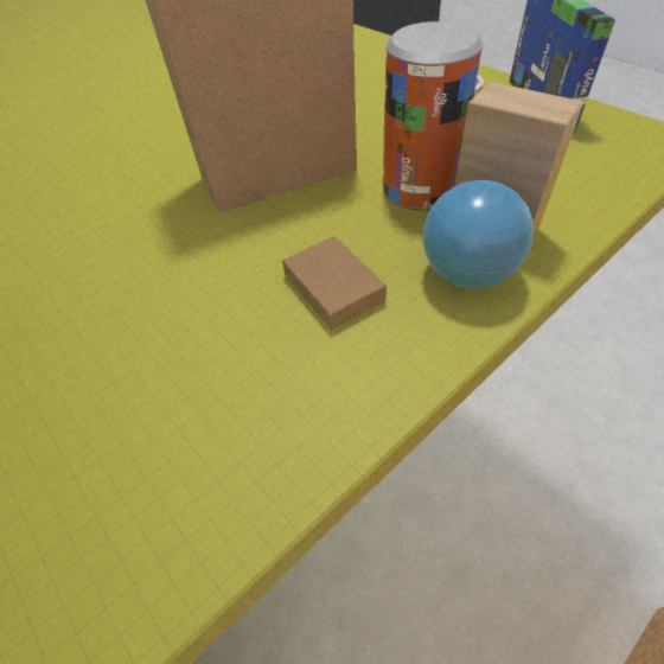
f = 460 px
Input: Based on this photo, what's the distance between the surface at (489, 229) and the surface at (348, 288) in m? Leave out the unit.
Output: 0.098
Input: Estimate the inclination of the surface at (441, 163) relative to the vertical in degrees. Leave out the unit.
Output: 0
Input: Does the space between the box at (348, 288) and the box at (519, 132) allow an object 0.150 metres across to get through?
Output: No
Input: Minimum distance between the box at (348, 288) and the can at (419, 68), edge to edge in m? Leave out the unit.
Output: 0.074
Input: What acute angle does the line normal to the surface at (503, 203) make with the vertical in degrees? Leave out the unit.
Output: 22
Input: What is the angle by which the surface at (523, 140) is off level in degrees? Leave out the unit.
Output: 90
